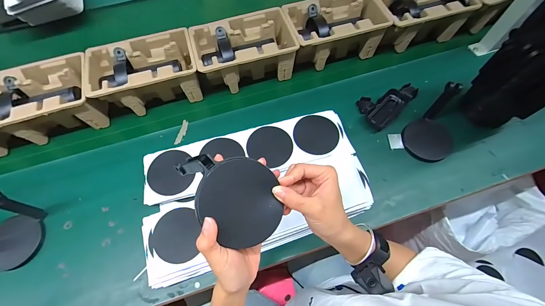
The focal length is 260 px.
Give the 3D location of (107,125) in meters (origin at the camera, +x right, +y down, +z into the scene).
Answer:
(-0.386, -0.064, 0.604)

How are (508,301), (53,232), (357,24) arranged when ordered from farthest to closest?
(357,24) > (53,232) > (508,301)

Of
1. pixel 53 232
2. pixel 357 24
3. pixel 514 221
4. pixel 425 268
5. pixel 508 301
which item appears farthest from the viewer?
pixel 514 221

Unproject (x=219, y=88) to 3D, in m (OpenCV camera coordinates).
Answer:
(-0.131, -0.160, 0.644)

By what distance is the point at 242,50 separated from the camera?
56.6 cm

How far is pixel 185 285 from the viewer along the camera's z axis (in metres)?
0.461

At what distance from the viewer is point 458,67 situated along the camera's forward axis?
613 mm

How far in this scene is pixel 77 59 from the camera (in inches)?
22.43

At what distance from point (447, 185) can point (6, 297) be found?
0.840 m

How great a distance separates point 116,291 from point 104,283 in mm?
28

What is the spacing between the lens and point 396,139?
0.562 m

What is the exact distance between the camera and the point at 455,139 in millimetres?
627

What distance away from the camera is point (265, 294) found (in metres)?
0.689

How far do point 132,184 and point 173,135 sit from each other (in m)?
0.135

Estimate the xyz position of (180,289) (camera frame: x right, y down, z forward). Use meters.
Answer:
(-0.163, 0.241, 0.457)

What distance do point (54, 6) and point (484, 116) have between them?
1.124 meters

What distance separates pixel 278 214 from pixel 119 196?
1.298 ft

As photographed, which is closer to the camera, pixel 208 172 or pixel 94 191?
pixel 208 172

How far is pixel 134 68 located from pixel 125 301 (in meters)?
0.475

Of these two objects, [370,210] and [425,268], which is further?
[370,210]

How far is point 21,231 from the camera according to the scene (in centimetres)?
49.8

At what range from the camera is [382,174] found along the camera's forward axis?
541 mm

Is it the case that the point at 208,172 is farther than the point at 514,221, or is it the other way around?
the point at 514,221
